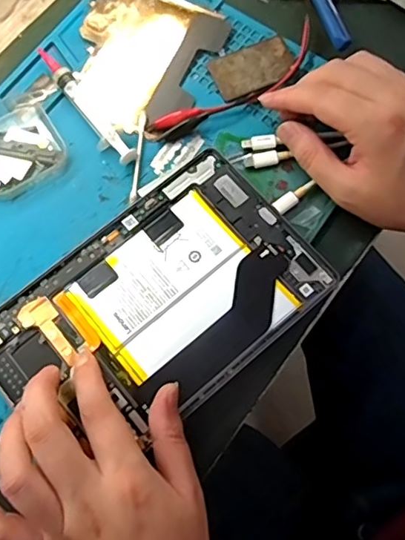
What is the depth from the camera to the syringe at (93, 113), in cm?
38.6
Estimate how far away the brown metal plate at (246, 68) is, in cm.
40.2
